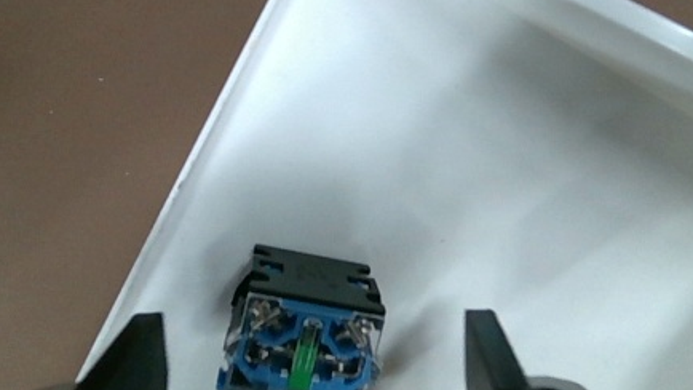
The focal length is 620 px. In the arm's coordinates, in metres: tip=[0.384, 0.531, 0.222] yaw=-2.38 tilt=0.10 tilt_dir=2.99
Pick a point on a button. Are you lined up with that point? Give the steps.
Button: at (300, 350)
Spot straight below the gripper: (314, 329)
Offset right in the image ≈ -0.004 m
Offset up in the image ≈ 0.001 m
Image right, in the arm's axes = (cos(yaw), sin(yaw)) = (cos(-2.38), sin(-2.38)) = (-0.724, -0.690)
Image up, in the arm's axes = (-sin(yaw), cos(yaw)) = (0.690, -0.724)
Move = offset right * image right + offset up * image up = -0.004 * (-0.724, -0.690) + 0.001 * (0.690, -0.724) = (0.004, 0.002) m
Target = tip + move = (0.384, 0.531) + (0.004, 0.002) = (0.388, 0.533) m
Length of the move = sqrt(0.004^2 + 0.002^2) = 0.004 m
Lined up (within 0.02 m)? 0.004 < 0.02, so yes
